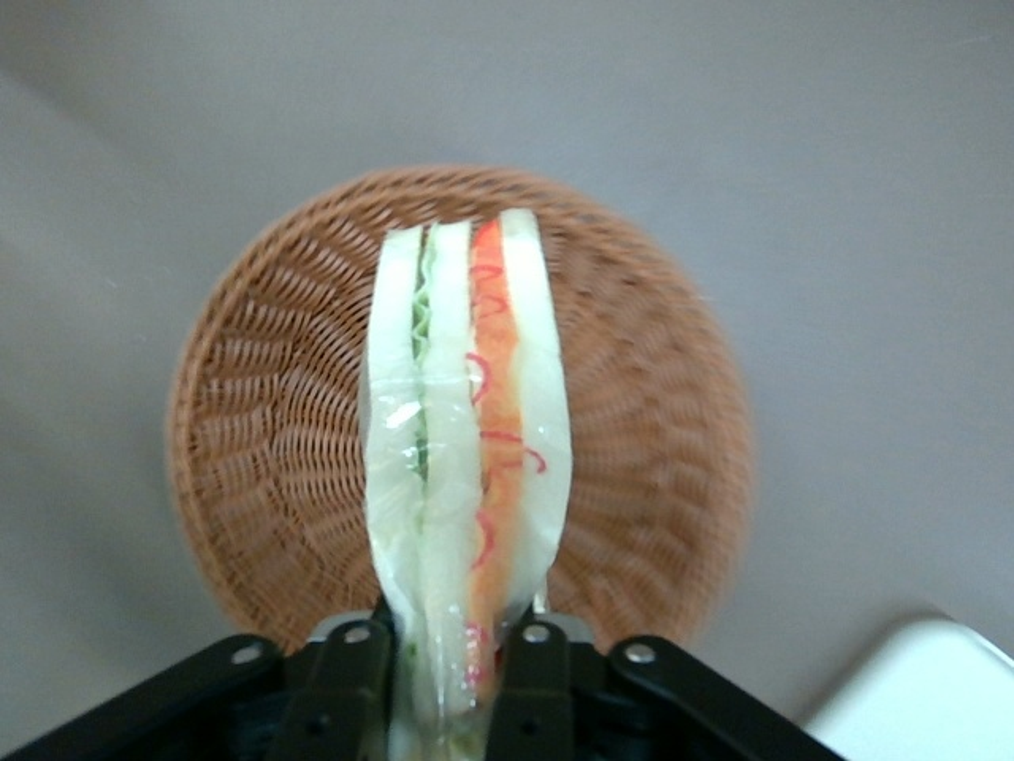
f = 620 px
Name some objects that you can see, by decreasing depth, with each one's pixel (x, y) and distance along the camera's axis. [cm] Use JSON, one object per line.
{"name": "brown wicker basket", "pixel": [266, 466], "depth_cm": 35.3}
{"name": "white plastic object", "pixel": [935, 688], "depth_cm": 35.0}

